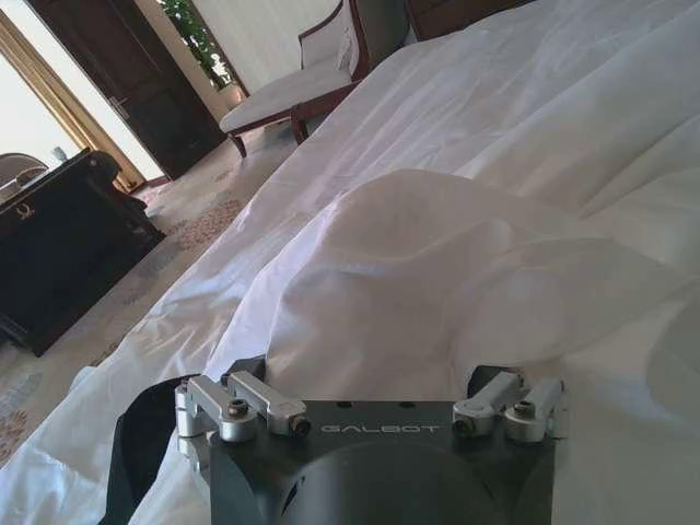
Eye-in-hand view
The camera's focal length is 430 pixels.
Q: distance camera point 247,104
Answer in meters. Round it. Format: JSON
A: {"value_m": 3.5}
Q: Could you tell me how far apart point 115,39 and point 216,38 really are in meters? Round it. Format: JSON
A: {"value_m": 1.0}
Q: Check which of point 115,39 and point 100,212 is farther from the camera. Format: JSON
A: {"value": "point 115,39"}
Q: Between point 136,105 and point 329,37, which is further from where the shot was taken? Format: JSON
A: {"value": "point 136,105"}
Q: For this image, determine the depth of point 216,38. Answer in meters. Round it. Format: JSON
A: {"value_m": 3.8}
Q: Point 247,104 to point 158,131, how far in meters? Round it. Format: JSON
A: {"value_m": 1.2}
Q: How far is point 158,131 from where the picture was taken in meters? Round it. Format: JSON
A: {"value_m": 4.2}
